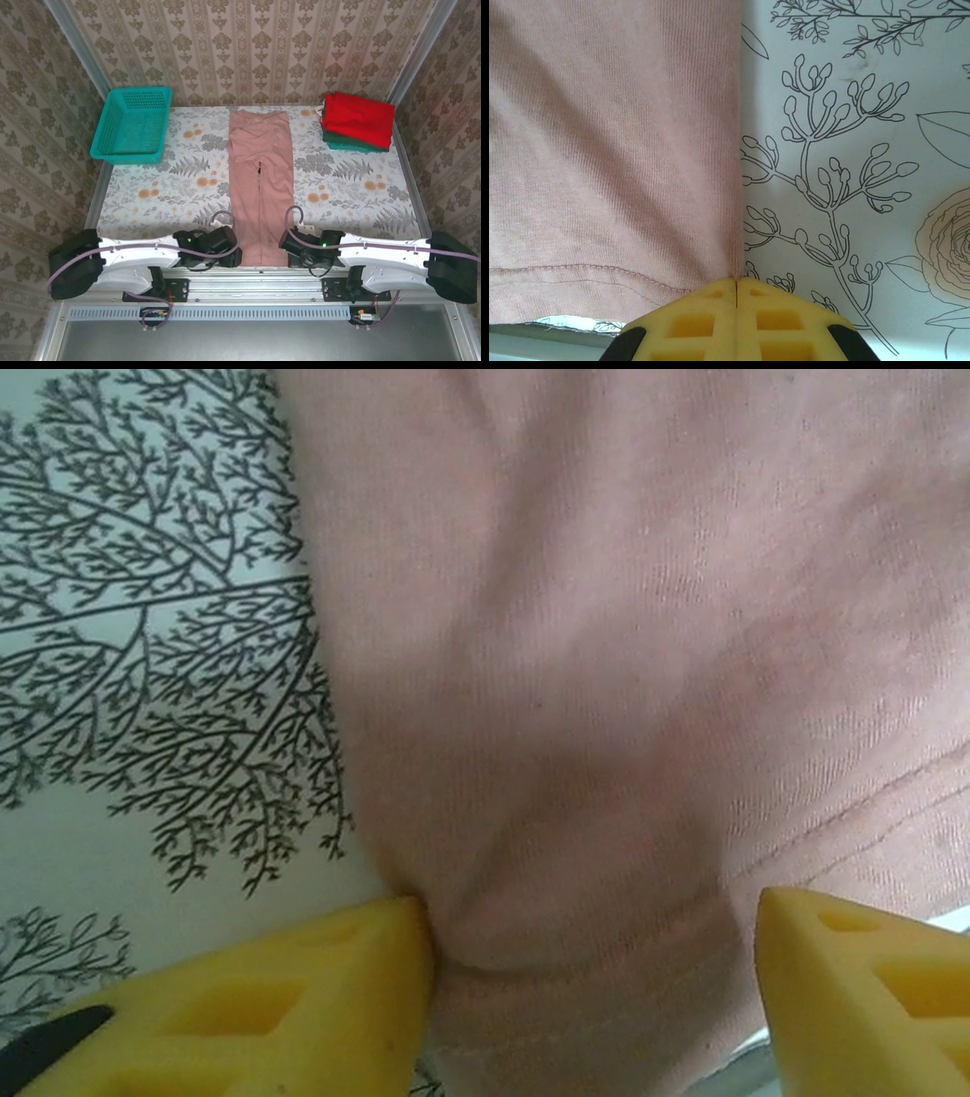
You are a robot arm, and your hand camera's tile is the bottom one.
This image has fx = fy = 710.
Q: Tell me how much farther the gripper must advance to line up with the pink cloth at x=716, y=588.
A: roughly 2.5 centimeters
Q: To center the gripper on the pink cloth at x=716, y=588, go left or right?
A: right
